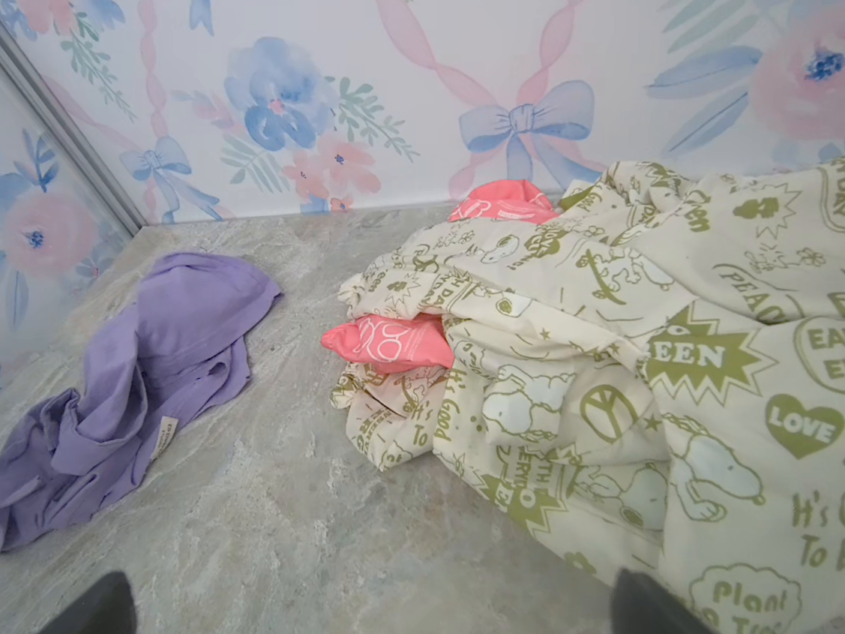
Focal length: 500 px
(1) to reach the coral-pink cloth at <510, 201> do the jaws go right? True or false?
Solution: True.
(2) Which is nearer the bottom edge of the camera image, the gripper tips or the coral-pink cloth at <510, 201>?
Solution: The gripper tips.
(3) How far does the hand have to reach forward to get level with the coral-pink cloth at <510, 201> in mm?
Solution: 391mm.
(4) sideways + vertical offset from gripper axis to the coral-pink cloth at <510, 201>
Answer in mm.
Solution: Right: 129mm, then down: 34mm.
